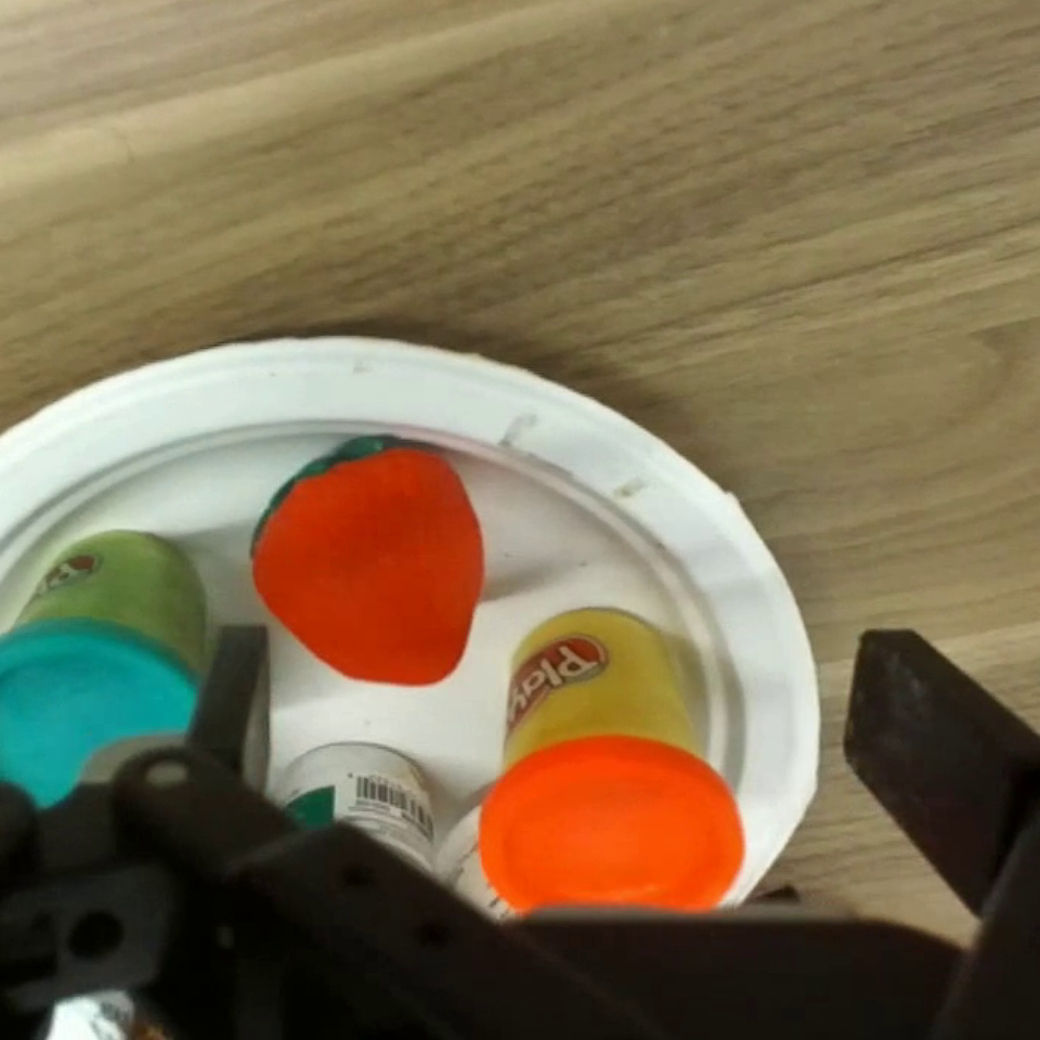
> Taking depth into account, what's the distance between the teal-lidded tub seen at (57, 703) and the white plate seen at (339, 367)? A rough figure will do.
~0.08 metres.
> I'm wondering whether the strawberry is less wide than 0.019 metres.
No.
